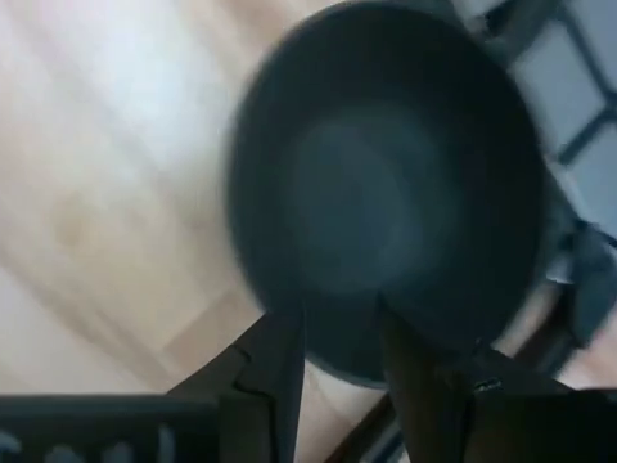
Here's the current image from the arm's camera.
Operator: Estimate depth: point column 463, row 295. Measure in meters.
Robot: 0.191
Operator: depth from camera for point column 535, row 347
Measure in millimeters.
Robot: 267
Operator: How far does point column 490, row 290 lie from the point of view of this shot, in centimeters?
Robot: 18.6
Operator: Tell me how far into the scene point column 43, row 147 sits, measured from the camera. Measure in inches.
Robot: 6.9
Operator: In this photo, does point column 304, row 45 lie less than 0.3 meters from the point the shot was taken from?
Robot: yep
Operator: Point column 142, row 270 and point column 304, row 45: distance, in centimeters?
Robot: 12.0
